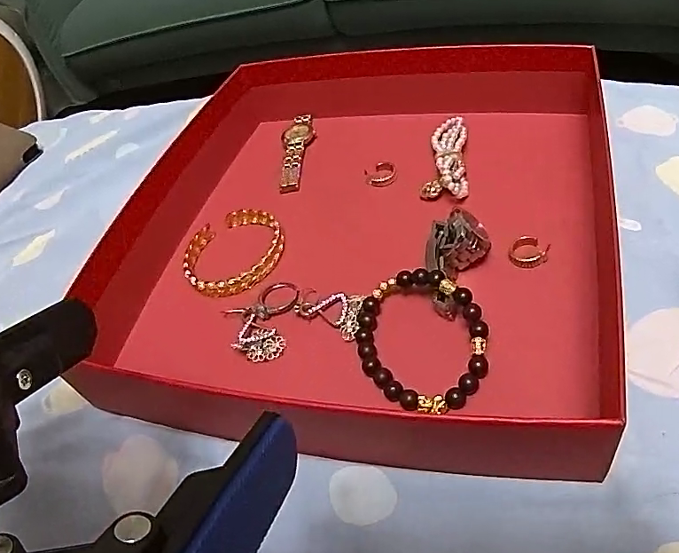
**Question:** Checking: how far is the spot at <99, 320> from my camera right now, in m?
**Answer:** 0.260 m

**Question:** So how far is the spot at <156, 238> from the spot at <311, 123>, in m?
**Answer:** 0.136 m

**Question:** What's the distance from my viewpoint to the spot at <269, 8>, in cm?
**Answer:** 88.4 cm

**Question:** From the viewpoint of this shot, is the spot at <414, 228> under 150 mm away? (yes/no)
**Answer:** No

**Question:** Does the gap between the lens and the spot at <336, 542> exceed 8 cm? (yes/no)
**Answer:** Yes

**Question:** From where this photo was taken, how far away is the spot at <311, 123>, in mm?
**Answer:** 367 mm

